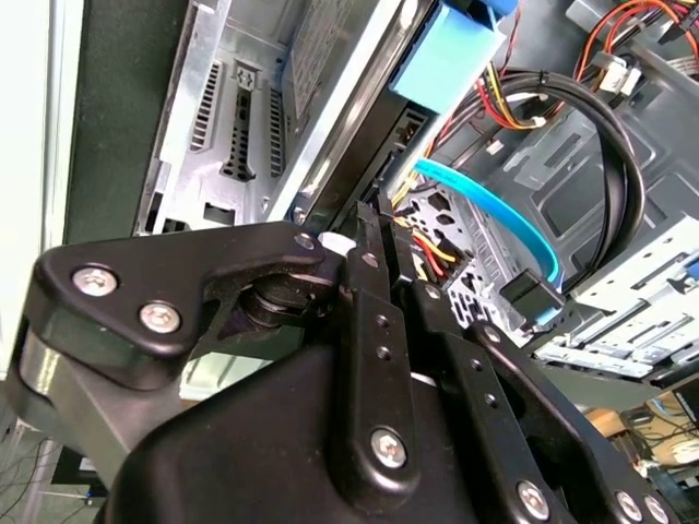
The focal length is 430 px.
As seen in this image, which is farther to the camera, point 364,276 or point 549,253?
point 549,253

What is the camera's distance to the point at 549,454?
3.78 inches

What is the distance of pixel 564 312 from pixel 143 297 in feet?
0.80

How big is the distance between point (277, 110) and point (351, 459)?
0.21 metres

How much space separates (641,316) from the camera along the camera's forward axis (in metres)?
0.23

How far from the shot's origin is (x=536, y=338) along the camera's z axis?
22.7 centimetres

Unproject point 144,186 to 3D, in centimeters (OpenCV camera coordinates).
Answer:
(-5.7, -2.1, 12.1)

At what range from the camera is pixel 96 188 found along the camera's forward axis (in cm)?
11.9

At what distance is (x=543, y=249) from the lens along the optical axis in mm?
179

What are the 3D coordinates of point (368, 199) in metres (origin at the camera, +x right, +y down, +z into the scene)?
(0.008, -0.022, 0.161)

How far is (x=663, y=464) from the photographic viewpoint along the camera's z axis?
4.498ft

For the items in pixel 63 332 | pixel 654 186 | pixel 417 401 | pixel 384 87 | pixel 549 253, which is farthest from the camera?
pixel 654 186

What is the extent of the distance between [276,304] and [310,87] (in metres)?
0.12

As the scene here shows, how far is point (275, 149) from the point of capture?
21.3 cm

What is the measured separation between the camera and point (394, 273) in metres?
0.13

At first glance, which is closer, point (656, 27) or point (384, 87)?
point (384, 87)

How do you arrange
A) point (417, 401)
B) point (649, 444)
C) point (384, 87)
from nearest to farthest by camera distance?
point (417, 401), point (384, 87), point (649, 444)

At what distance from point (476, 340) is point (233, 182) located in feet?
0.40

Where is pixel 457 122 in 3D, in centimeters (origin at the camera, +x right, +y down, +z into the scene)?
(6.2, -7.7, 24.3)

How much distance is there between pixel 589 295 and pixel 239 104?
0.20 m

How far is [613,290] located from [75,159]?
0.753ft

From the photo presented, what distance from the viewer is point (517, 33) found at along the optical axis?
0.27m

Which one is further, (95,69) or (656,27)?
(656,27)
